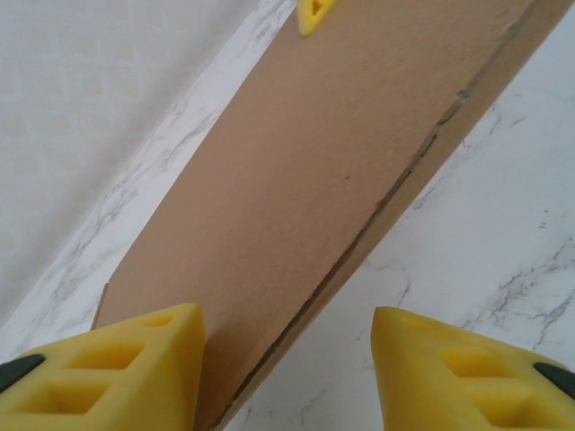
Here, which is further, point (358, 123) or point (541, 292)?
point (541, 292)

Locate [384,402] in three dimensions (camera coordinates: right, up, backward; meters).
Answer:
(0.024, -0.046, -0.085)

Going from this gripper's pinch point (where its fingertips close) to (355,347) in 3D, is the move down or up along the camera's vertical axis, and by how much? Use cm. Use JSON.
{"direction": "down", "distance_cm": 5.3}

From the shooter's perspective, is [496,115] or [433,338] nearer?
[433,338]

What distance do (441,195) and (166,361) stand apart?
219mm

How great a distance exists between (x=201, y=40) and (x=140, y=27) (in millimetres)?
95

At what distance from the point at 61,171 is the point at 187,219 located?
36.6 centimetres

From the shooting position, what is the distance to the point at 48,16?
391mm

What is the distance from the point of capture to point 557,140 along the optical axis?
21.9cm

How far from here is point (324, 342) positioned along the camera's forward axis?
0.229 metres

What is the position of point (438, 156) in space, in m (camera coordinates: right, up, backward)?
(0.030, 0.011, -0.070)

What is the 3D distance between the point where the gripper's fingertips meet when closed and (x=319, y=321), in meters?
0.151

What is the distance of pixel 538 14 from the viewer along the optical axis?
6.2 cm

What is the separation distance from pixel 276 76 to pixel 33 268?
45.8 cm

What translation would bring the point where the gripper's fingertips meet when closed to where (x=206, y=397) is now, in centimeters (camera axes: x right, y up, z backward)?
(-2.1, -1.7, 0.6)

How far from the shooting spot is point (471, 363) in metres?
0.070

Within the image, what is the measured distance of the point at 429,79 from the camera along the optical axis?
0.076 meters

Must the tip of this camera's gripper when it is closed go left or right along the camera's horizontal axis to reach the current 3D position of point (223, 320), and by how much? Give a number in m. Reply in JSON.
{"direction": "left", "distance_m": 0.019}

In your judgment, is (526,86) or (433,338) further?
(526,86)

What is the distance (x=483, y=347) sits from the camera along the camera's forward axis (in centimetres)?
6.9

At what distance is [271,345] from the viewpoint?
78mm

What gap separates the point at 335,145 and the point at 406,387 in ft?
0.196

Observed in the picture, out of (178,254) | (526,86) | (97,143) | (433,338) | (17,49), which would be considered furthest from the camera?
(97,143)

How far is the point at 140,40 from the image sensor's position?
0.467 m

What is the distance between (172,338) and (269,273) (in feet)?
0.099

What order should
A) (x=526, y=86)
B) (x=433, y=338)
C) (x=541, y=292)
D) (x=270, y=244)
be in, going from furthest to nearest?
(x=526, y=86)
(x=541, y=292)
(x=270, y=244)
(x=433, y=338)

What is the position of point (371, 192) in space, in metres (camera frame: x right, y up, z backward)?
(0.018, 0.005, -0.074)
